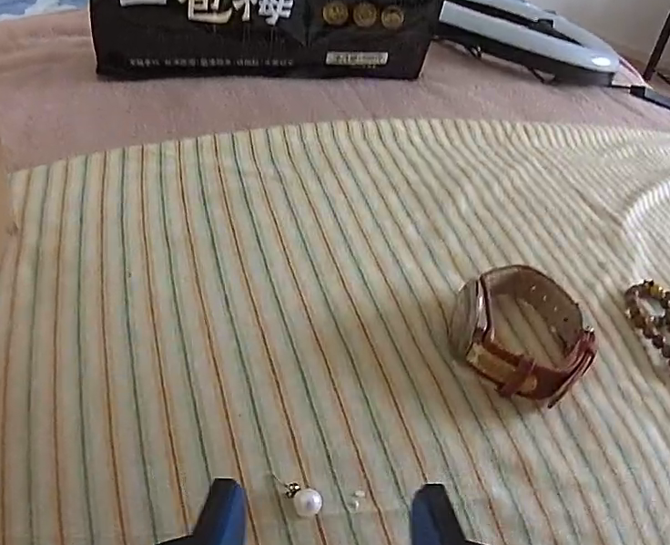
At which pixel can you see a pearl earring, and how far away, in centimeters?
(309, 501), 15.4 centimeters

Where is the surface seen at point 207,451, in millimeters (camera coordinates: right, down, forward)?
(-40, 55, 164)

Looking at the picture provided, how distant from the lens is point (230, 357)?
192 mm

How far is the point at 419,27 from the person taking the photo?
1.230 feet

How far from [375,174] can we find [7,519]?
23.1 centimetres

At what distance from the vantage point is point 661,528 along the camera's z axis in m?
0.17

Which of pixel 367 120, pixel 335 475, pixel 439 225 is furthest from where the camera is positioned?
pixel 367 120

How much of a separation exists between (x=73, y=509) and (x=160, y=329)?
0.242 feet

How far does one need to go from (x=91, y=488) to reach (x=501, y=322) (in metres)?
0.17

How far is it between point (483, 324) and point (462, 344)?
0.45 inches

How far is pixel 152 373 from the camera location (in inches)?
7.15

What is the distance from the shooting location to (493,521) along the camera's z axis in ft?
0.53

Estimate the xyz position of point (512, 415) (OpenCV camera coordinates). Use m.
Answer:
(0.066, 0.051, 0.194)

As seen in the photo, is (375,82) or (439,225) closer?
(439,225)

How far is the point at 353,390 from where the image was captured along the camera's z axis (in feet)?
0.62

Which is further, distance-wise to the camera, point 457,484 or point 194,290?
point 194,290

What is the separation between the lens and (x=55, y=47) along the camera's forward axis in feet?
1.23

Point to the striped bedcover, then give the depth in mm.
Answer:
(230,255), 229 mm

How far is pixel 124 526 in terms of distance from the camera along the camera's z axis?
141mm
